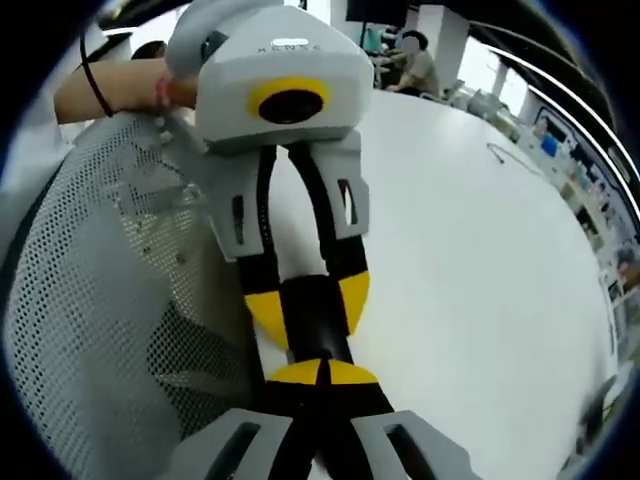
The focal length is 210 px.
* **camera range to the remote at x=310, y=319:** 12.8 cm
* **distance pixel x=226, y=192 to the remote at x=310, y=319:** 8.9 cm
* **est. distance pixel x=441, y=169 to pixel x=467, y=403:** 33.2 cm
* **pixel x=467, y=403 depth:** 11.6 cm
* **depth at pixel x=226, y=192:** 9.8 cm
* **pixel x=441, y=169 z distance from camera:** 29.0 cm
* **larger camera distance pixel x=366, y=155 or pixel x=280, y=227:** pixel x=366, y=155
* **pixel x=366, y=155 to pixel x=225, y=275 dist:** 25.4 cm
